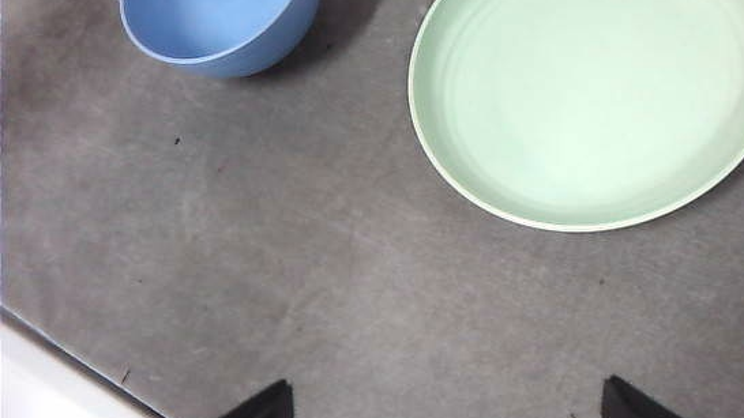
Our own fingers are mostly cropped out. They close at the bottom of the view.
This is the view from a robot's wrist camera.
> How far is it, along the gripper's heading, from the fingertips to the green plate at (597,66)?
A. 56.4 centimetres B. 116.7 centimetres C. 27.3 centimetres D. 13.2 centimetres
C
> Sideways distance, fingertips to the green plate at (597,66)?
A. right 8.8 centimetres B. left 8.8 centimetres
A
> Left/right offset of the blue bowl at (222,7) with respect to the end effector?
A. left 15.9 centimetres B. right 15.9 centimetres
A
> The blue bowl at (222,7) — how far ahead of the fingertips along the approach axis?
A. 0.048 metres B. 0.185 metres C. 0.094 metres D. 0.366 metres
D
